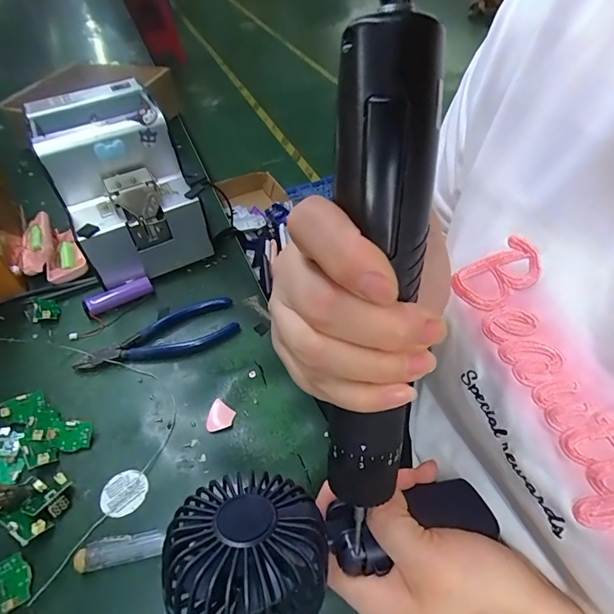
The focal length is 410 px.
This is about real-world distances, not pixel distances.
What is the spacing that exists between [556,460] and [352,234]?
151 mm

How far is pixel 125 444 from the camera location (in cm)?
33.6

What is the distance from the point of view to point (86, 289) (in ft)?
1.47

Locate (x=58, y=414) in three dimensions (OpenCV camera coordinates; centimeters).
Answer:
(-21.1, 9.1, 34.9)

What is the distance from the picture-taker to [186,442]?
337 millimetres

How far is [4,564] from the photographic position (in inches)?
10.78

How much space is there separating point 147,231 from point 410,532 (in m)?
0.35

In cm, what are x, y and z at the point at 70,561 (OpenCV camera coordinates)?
(-15.6, 16.9, 27.3)

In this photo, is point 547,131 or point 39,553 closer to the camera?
point 547,131

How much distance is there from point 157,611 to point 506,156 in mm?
347

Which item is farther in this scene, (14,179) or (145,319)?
(14,179)

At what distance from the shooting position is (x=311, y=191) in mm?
1215

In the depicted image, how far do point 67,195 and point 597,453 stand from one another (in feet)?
1.50

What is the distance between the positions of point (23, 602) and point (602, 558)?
0.33 m

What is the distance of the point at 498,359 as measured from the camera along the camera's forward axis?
0.23m

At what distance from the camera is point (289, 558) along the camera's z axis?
0.679 ft

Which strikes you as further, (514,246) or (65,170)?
(65,170)

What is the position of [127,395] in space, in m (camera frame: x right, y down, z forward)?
(-0.161, 0.079, 0.368)

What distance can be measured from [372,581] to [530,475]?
0.323 ft

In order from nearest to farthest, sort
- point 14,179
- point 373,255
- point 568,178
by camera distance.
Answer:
1. point 373,255
2. point 568,178
3. point 14,179

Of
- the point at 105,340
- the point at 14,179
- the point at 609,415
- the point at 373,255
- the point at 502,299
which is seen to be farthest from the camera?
the point at 14,179

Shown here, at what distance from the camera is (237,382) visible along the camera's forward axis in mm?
368

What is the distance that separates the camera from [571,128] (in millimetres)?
205
